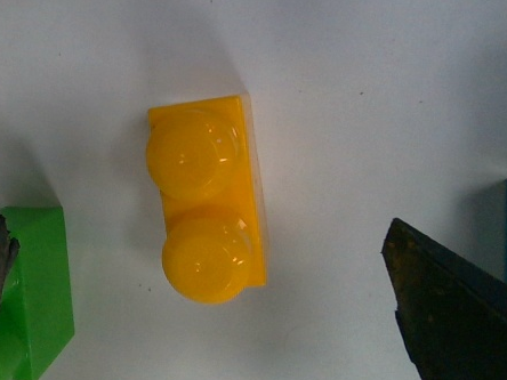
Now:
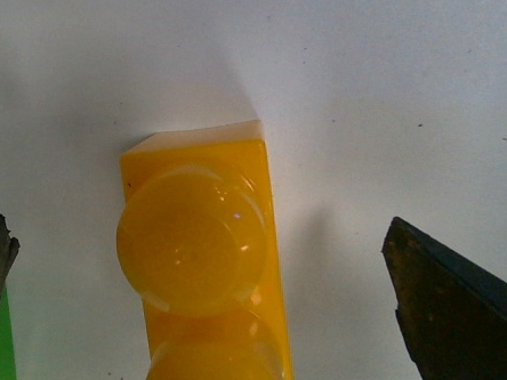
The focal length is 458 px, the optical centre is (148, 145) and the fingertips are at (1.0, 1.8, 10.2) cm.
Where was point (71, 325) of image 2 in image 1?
[112, 249]
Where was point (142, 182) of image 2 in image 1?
[162, 124]
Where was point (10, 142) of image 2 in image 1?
[69, 111]
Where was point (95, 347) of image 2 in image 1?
[129, 265]
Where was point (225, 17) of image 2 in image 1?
[222, 19]
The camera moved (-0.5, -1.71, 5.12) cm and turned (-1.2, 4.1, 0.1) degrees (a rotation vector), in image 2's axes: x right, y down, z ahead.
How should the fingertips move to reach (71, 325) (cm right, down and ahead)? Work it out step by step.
Match in image 1: (112, 249)
Lens distortion: small
With the camera's turn undone = (112, 249) rotated by (1.2, -4.1, -0.1) degrees = (79, 240)
Disparity in y = 240 - 325 = -85 px
Pixels from centre = 240 - 145 = 95 px
Depth = (focal length × move down - pixels from centre × move ahead) / disparity = (458 × (-1.71) - 95 × 5.12) / (-85) = (-783.18 - 486.4) / (-85) = -1269.58 / (-85) = 14.9 cm
Right of the camera = (x - centre x) × depth / focal length = (71 - 148) × 14.9 / 458 = -2.5 cm
Down from the camera = (y - centre y) × depth / focal length = (325 - 145) × 14.9 / 458 = 5.9 cm
Offset = (right, down, depth) - fingertips = (-2.5, 5.9, 14.9) - (1.0, 1.8, 10.2) = (-3.5, 4.1, 4.7) cm
Is that point where the fingertips would close? no
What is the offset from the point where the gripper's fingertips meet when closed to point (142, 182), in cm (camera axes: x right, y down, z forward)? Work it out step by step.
Match in image 1: (162, 124)
Lens distortion: small
With the camera's turn undone = (162, 124) rotated by (1.2, -4.1, -0.1) degrees = (129, 114)
Disparity in y = 114 - 182 = -68 px
Pixels from centre = 114 - 145 = -31 px
Depth = (focal length × move down - pixels from centre × move ahead) / disparity = (458 × (-1.71) - (-31) × 5.12) / (-68) = (-783.18 - (-158.72)) / (-68) = -624.46 / (-68) = 9.2 cm
Right of the camera = (x - centre x) × depth / focal length = (142 - 148) × 9.2 / 458 = -0.1 cm
Down from the camera = (y - centre y) × depth / focal length = (182 - 145) × 9.2 / 458 = 0.7 cm
Offset = (right, down, depth) - fingertips = (-0.1, 0.7, 9.2) - (1.0, 1.8, 10.2) = (-1.1, -1.1, -1.0) cm
Is that point where the fingertips would close? maybe
